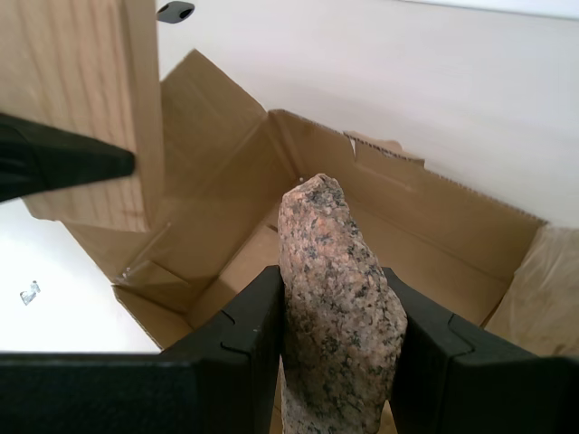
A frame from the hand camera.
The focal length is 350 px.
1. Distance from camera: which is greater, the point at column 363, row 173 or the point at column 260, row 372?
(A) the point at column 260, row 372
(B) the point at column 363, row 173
B
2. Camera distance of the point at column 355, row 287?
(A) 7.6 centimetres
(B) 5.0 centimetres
A
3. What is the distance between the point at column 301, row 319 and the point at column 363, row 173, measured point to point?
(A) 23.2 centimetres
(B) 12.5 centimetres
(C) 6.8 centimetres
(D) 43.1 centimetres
A
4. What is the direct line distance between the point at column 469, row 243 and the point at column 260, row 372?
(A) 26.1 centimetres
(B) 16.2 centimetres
A
